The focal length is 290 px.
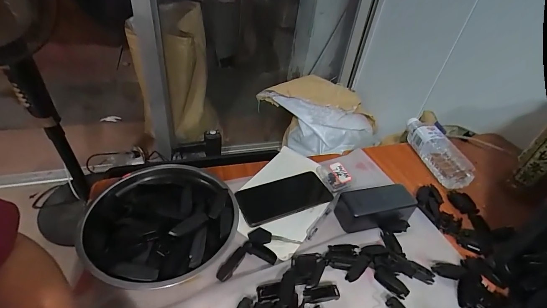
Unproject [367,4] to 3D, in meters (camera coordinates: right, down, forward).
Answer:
(0.342, -0.544, 1.040)

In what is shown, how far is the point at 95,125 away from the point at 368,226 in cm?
157.0

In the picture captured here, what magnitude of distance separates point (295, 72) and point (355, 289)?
1165 mm

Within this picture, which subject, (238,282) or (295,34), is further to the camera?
(295,34)

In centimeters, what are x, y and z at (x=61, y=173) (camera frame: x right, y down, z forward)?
(-86.9, 8.0, 117.0)

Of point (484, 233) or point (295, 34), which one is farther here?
point (295, 34)

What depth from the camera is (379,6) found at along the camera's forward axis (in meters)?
1.08

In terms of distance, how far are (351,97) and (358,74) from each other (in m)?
0.19

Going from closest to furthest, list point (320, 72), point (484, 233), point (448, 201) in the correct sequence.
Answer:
1. point (484, 233)
2. point (448, 201)
3. point (320, 72)

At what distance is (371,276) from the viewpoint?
16.61 inches

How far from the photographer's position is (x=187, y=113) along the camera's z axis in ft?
4.08

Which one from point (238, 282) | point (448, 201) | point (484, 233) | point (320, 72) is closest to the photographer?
point (238, 282)

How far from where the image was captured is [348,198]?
0.49 m

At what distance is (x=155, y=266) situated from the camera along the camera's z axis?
345 mm

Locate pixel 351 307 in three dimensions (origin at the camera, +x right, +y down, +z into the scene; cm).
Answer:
(10.5, 20.9, 38.8)

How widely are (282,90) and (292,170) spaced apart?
2.156ft

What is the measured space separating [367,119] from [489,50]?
0.45 meters

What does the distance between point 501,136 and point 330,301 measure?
2.108 ft

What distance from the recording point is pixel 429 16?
3.833 feet

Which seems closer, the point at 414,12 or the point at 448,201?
the point at 448,201

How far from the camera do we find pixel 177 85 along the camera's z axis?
4.023 ft

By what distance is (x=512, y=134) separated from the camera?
2.399ft

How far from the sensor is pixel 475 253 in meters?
0.47
